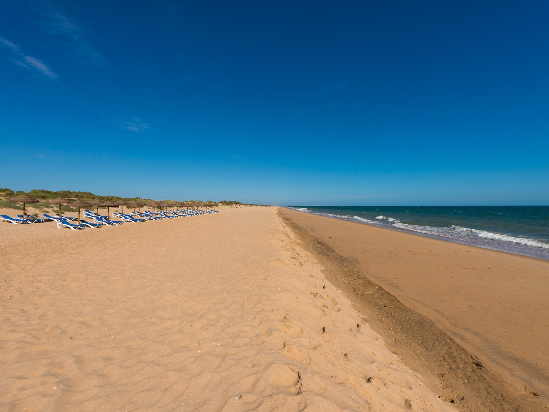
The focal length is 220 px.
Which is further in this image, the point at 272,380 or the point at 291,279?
the point at 291,279

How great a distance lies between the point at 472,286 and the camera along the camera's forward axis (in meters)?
6.74

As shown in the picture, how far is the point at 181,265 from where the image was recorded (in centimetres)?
708

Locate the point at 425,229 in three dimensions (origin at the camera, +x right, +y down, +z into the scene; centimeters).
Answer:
(1508, 246, 2190)

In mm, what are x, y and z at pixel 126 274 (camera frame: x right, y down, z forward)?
(-4165, 1947, 6194)

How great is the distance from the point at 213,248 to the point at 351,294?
19.2 ft

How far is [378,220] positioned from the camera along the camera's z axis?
33.3m

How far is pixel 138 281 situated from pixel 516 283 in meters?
11.2

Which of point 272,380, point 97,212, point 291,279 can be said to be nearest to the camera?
point 272,380

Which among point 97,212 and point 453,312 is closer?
point 453,312

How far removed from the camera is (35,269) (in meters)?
6.39

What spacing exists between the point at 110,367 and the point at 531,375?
6197mm

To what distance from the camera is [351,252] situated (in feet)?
36.5

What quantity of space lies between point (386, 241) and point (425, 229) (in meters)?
11.2

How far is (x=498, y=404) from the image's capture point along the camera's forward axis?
9.85 ft

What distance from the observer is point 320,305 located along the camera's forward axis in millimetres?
4754

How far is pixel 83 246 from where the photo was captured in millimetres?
9699

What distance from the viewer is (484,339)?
428 centimetres

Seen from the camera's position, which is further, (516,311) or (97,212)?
(97,212)

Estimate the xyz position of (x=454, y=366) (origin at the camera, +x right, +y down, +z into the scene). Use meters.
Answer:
(2.97, 2.67, 3.62)

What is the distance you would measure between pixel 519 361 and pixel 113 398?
19.9 ft

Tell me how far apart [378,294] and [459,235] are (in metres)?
16.8

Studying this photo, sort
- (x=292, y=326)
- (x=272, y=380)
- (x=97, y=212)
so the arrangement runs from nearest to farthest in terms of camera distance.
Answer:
(x=272, y=380)
(x=292, y=326)
(x=97, y=212)
